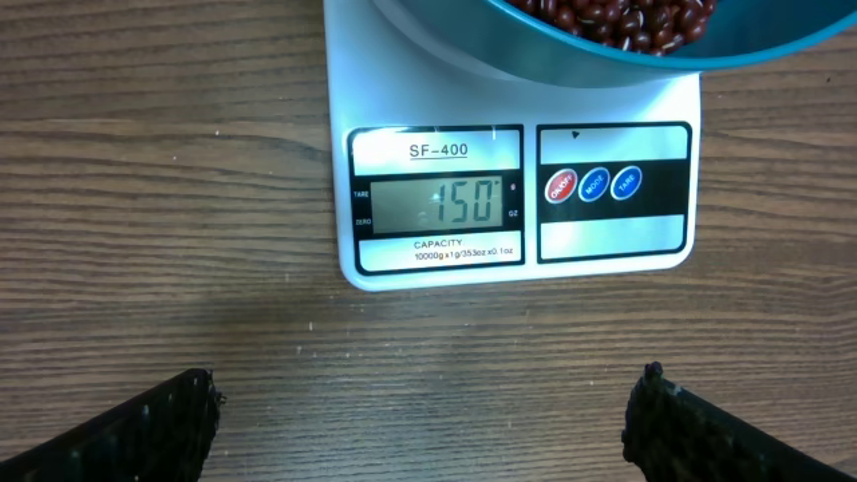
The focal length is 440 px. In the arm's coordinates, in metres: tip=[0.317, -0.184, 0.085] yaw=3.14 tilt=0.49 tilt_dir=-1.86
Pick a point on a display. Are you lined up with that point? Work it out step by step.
Display: at (445, 202)
Going straight down, the gripper lands at: (395, 323)
Offset right in the picture ≈ 0.017 m
Offset up in the picture ≈ 0.050 m
Picture right, in the arm's axes = (cos(yaw), sin(yaw)) = (cos(3.14), sin(3.14)) = (-1.000, 0.002)
Picture up, in the arm's axes = (-sin(yaw), cos(yaw)) = (-0.002, -1.000)
Move = offset right × picture right + offset up × picture up = 0.017 × (-1.000, 0.002) + 0.050 × (-0.002, -1.000) = (-0.017, -0.050) m
New position = tip + move = (0.317, -0.184) + (-0.017, -0.050) = (0.300, -0.234) m
Length of the move = √((-0.017)² + (-0.050)²) = 0.053 m
Lined up (within 0.02 m)? 0.053 ≥ 0.02, so no
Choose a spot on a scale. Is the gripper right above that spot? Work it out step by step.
Scale: at (513, 178)
Going straight down, the gripper lands at: (395, 323)
Offset right in the picture ≈ 0.045 m
Offset up in the picture ≈ 0.060 m
Picture right, in the arm's axes = (cos(yaw), sin(yaw)) = (cos(3.14), sin(3.14)) = (-1.000, 0.002)
Picture up, in the arm's axes = (-sin(yaw), cos(yaw)) = (-0.002, -1.000)
Move = offset right × picture right + offset up × picture up = 0.045 × (-1.000, 0.002) + 0.060 × (-0.002, -1.000) = (-0.045, -0.060) m
New position = tip + move = (0.317, -0.184) + (-0.045, -0.060) = (0.272, -0.244) m
Length of the move = √((-0.045)² + (-0.060)²) = 0.075 m
Lined up (within 0.02 m)? 0.075 ≥ 0.02, so no
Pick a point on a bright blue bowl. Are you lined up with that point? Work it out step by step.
Bright blue bowl: at (759, 28)
Going straight down, the gripper lands at: (395, 323)
Offset right in the picture ≈ 0.094 m
Offset up in the picture ≈ 0.094 m
Picture right, in the arm's axes = (cos(yaw), sin(yaw)) = (cos(3.14), sin(3.14)) = (-1.000, 0.002)
Picture up, in the arm's axes = (-sin(yaw), cos(yaw)) = (-0.002, -1.000)
Move = offset right × picture right + offset up × picture up = 0.094 × (-1.000, 0.002) + 0.094 × (-0.002, -1.000) = (-0.094, -0.094) m
New position = tip + move = (0.317, -0.184) + (-0.094, -0.094) = (0.223, -0.278) m
Length of the move = √((-0.094)² + (-0.094)²) = 0.133 m
Lined up (within 0.02 m)? 0.133 ≥ 0.02, so no
